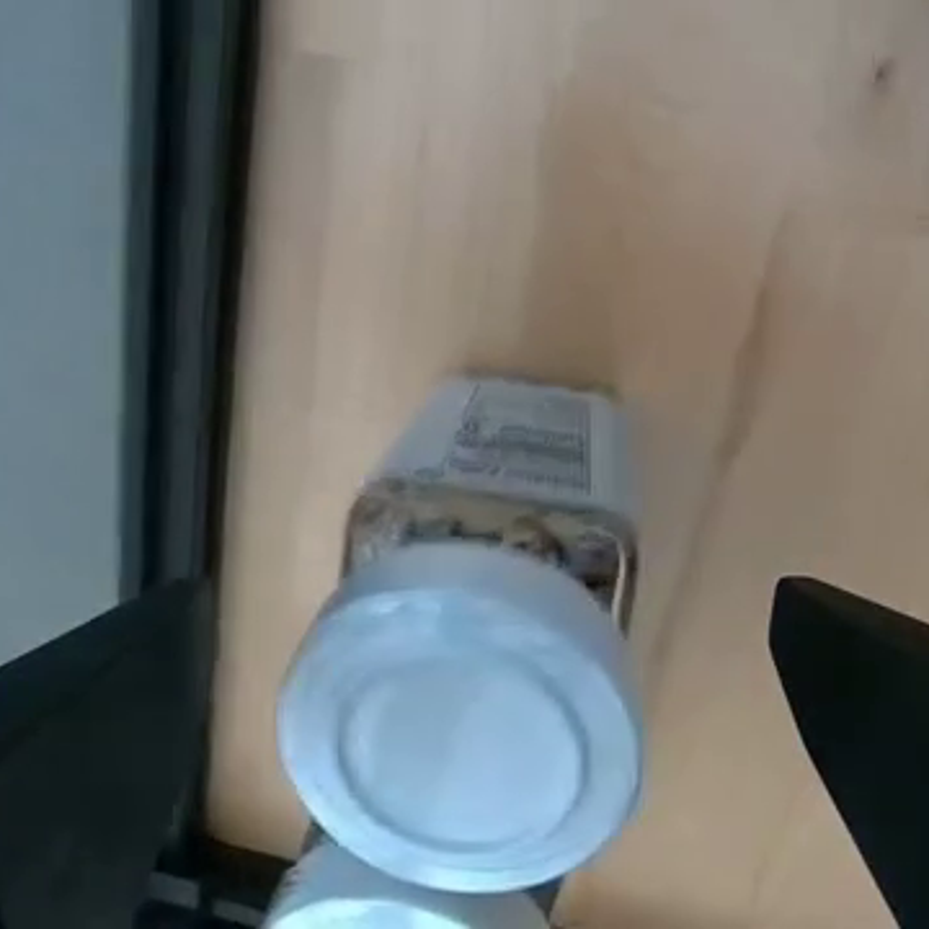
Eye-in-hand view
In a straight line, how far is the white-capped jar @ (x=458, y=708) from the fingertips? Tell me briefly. The straight-line distance between the gripper tips and the white-capped jar @ (x=458, y=708) is 1.8 centimeters.
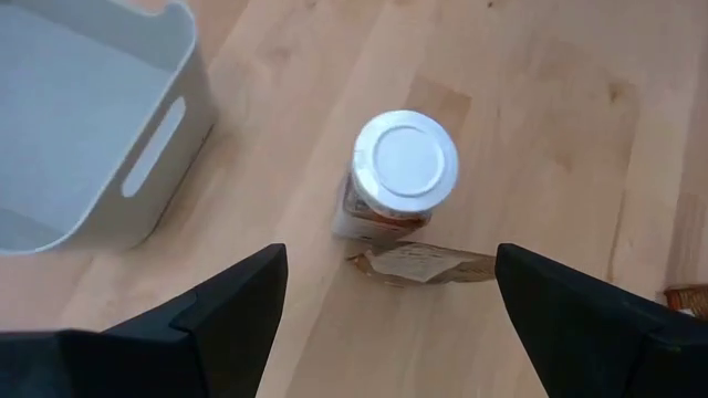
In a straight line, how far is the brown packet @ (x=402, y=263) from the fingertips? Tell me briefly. The straight-line distance between the gripper tips and the brown packet @ (x=402, y=263) is 6.7 centimeters.
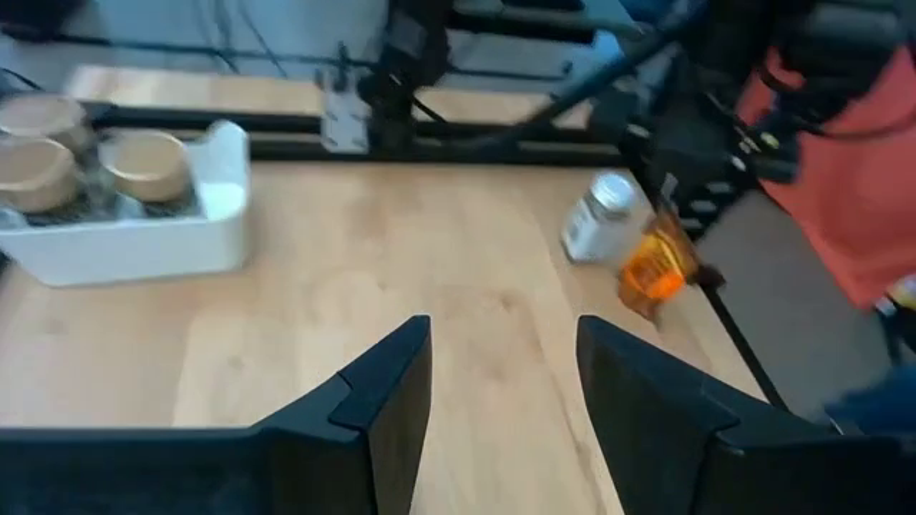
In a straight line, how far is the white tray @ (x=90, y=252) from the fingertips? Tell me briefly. The straight-line distance between the gripper tips and the white tray @ (x=90, y=252) is 42.5 centimeters.
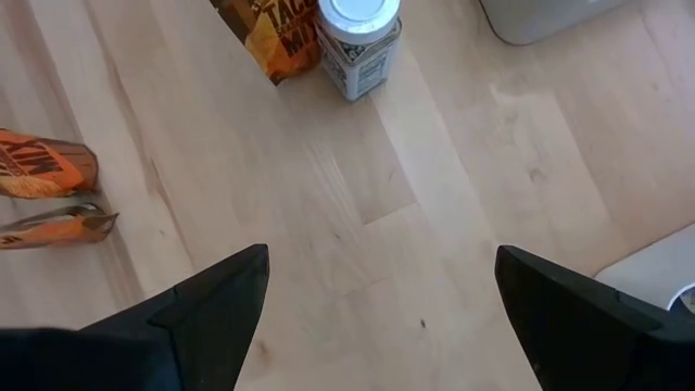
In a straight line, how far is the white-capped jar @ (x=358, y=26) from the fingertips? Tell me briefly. The straight-line distance between the gripper tips and the white-capped jar @ (x=358, y=26) is 13.3 centimeters.
